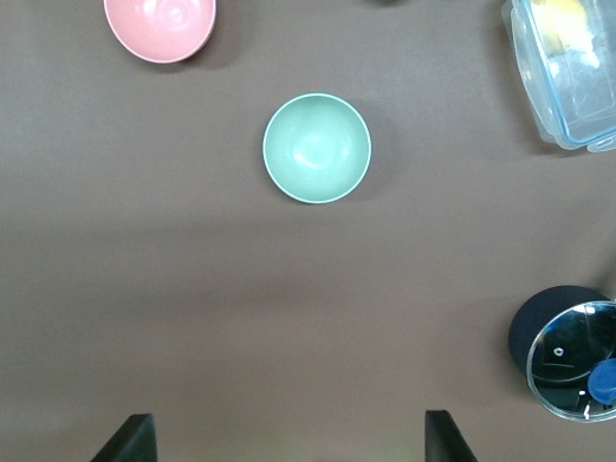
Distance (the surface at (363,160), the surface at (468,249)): 8in.
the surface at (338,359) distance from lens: 27in.
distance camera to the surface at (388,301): 26in.
